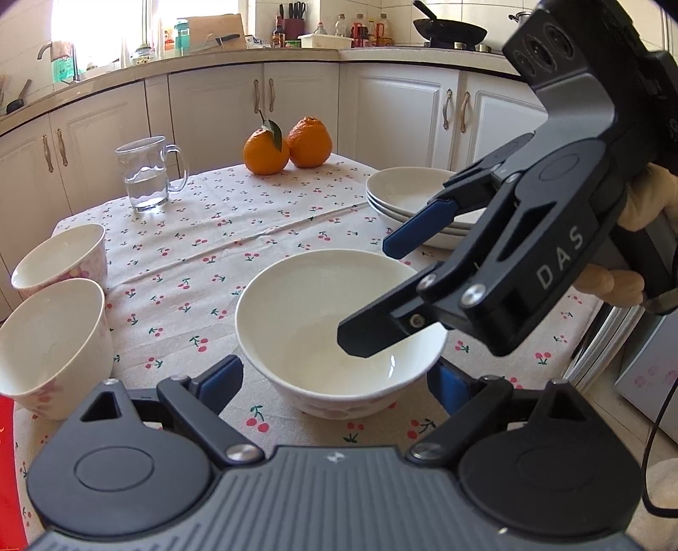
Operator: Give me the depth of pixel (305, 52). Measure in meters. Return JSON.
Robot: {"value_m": 1.036}
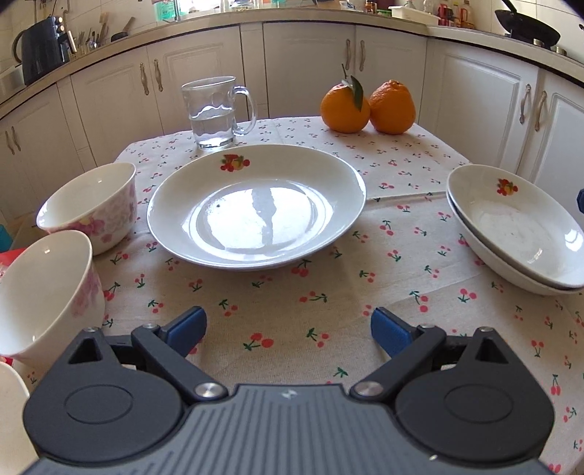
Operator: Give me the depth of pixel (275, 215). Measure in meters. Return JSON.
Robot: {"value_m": 0.241}
